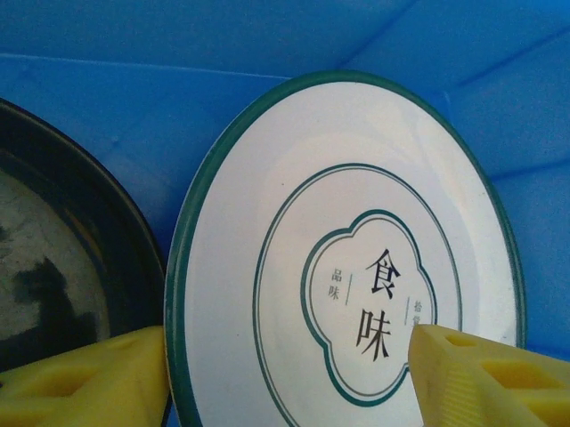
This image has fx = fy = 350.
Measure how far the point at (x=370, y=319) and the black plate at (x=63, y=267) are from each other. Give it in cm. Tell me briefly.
Around 11.1 centimetres.
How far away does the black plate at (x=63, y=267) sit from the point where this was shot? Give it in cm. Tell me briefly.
It's about 10.2 centimetres away.
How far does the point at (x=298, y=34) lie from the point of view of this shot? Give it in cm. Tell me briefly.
Its depth is about 13.0 centimetres.
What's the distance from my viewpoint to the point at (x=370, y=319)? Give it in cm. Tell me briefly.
Roughly 14.1 centimetres.
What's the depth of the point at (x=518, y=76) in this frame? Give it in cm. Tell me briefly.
17.7 centimetres from the camera.
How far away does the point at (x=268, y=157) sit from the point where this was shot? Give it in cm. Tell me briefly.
Depth: 11.8 centimetres.
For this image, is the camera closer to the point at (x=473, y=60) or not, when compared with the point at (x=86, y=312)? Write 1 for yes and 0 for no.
0
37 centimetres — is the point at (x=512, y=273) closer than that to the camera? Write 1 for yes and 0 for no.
1
